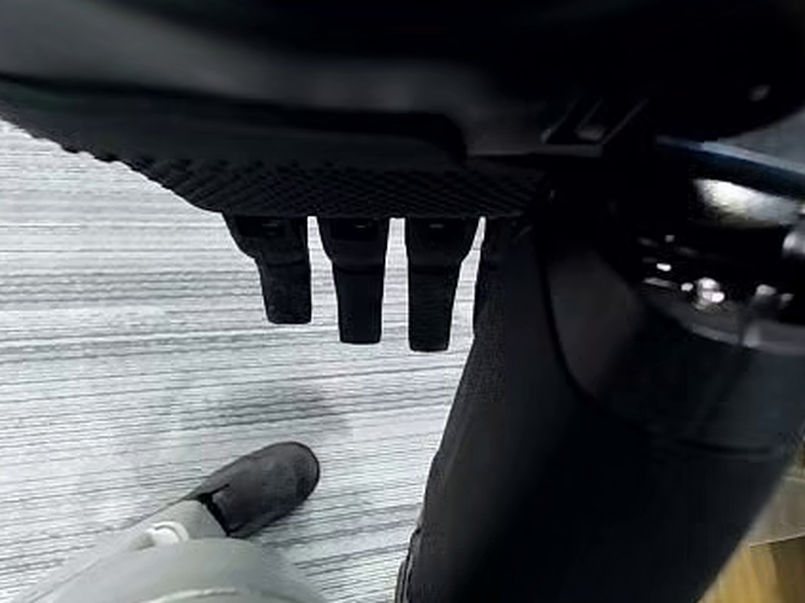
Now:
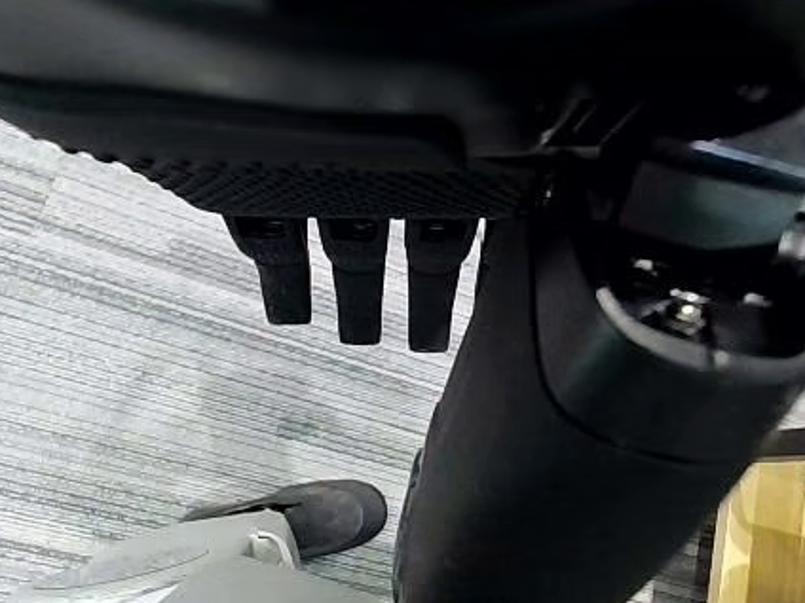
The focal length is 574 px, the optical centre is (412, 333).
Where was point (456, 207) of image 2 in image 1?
on the gripper
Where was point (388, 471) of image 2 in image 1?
[312, 423]
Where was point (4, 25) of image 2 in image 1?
on the gripper
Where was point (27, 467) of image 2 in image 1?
out of view
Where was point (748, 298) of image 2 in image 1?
on the gripper
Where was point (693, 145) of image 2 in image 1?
on the gripper
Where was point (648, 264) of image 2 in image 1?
on the gripper
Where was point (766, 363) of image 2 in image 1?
on the gripper
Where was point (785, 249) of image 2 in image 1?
on the gripper
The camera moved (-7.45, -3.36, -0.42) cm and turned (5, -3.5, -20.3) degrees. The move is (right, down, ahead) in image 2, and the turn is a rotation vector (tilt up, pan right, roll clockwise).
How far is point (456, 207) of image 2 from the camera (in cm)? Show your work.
Same point in image 1: it moves with the camera, so can't triangulate
Estimated depth ~ 7.8 cm
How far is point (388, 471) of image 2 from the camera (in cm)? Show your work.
Same point in image 1: (312, 423)
Lens distortion: small
Without the rotation = (312, 423) rotated by (-5, 3.5, 20.3) degrees = (312, 438)
Disparity in x = 312 - 388 = -76 px
Pixels from centre = 312 - 412 = -100 px
Depth = (focal length * move right - pixels from centre * move ahead) / disparity = (574 * (-7.45) - (-100) * (-0.42)) / (-76) = (-4276.3 - 42) / (-76) = -4318.3 / (-76) = 56.8 cm
